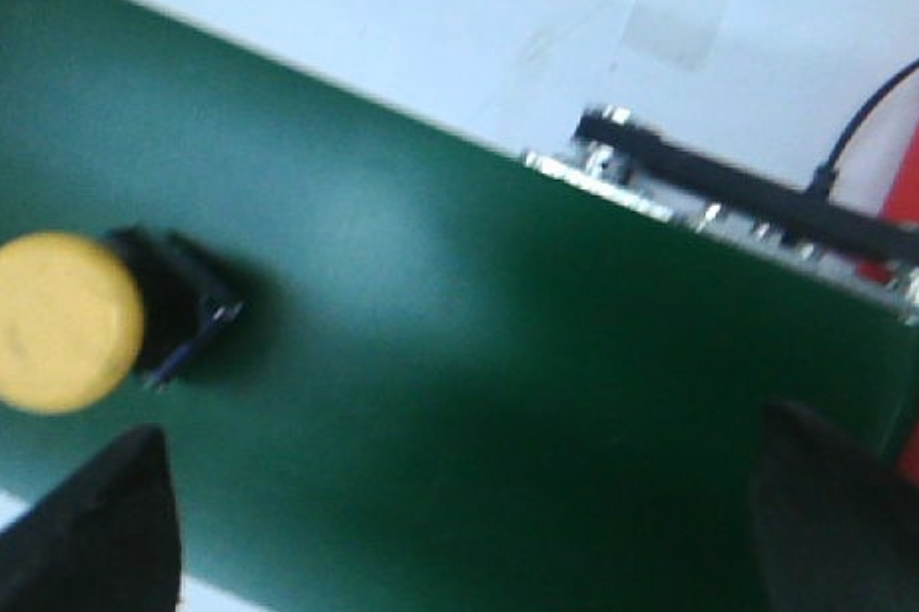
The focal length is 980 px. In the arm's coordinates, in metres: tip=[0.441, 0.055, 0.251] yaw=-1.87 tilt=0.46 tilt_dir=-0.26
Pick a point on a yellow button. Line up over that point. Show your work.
Yellow button: pixel (52, 306)
Spot straight below the gripper: (486, 397)
Gap right in the picture ≈ -0.099 m
Gap up in the picture ≈ 0.026 m
Picture right, in the arm's axes = (cos(yaw), sin(yaw)) = (cos(-1.87), sin(-1.87)) = (-0.295, -0.956)
Picture up, in the arm's axes = (-sin(yaw), cos(yaw)) = (0.956, -0.295)
Move = gap right · picture right + gap up · picture up = -0.099 · (-0.295, -0.956) + 0.026 · (0.956, -0.295) = (0.054, 0.087) m
Goal = tip + move = (0.441, 0.055) + (0.054, 0.087) = (0.495, 0.142) m
Distance to move = √(0.054² + 0.087²) = 0.102 m
Lined up already (within 0.02 m)? 0.102 ≥ 0.02, so no
